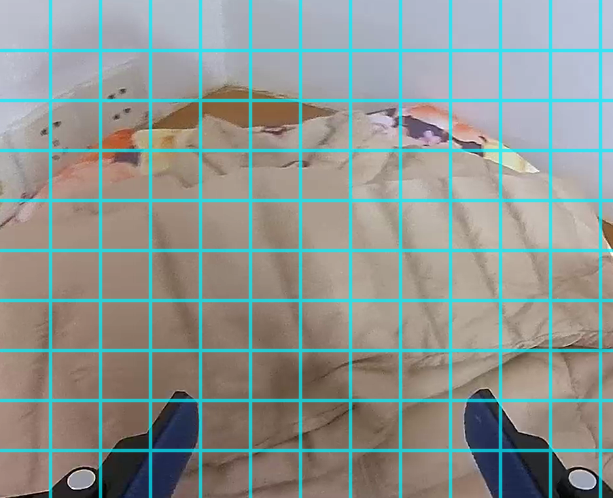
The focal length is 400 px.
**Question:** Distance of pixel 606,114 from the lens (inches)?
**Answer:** approx. 12.3 inches

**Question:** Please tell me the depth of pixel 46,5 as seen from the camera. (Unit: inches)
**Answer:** approx. 10.9 inches

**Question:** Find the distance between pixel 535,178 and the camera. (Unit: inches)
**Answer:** approx. 11.9 inches

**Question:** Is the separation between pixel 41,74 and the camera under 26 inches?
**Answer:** yep

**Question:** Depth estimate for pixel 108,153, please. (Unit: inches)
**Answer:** approx. 13.3 inches

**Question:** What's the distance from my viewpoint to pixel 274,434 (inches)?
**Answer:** approx. 6.8 inches

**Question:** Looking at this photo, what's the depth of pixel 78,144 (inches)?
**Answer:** approx. 14.5 inches

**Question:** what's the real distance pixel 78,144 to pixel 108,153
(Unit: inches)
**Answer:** approx. 2.7 inches

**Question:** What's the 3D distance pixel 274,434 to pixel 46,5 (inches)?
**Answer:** approx. 16.3 inches

